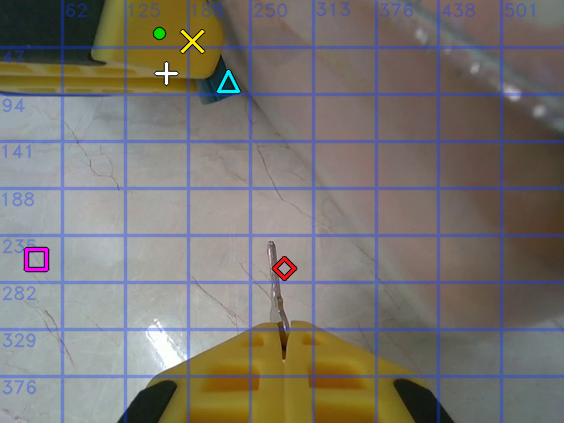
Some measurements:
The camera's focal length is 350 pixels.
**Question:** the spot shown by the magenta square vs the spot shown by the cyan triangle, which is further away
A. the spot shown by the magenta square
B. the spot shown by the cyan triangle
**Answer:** A

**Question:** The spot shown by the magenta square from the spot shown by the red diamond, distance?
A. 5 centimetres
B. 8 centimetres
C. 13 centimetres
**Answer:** C

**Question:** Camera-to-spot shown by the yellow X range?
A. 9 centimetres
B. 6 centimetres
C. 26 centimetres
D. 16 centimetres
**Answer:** A

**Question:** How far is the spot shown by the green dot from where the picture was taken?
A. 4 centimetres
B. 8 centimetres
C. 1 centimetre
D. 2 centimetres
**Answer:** B

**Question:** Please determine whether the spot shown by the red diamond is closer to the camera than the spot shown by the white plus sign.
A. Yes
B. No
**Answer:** B

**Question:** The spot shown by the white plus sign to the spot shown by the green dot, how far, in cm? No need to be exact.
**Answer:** 1 centimetre

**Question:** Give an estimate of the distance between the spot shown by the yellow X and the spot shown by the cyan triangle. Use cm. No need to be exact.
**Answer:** 2 centimetres

